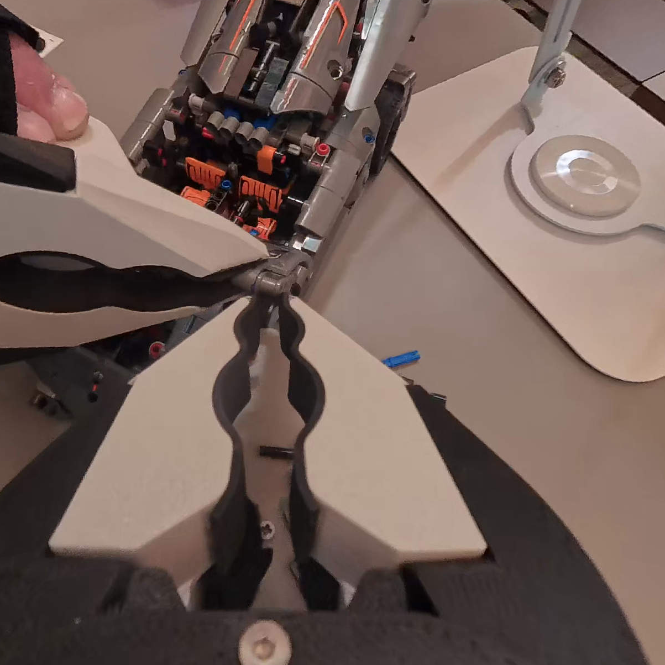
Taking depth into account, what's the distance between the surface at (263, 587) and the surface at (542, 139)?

Around 30.9 centimeters.

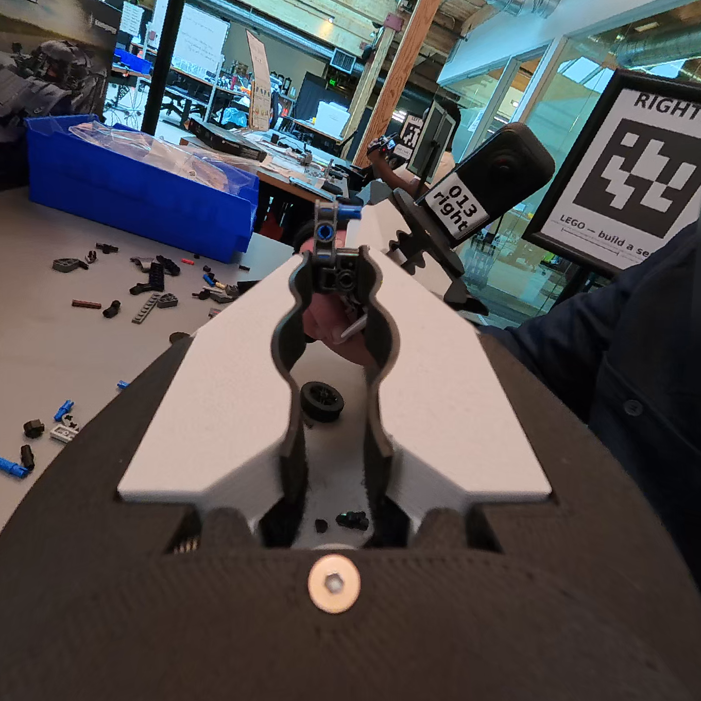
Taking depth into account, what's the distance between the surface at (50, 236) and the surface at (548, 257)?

Around 491.6 centimeters.

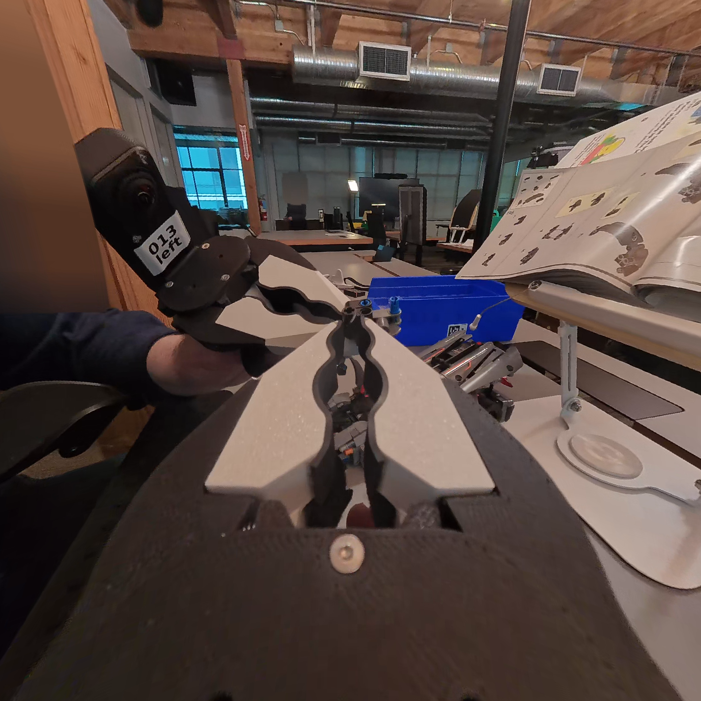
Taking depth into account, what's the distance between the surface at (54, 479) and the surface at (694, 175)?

Around 81.1 centimeters.

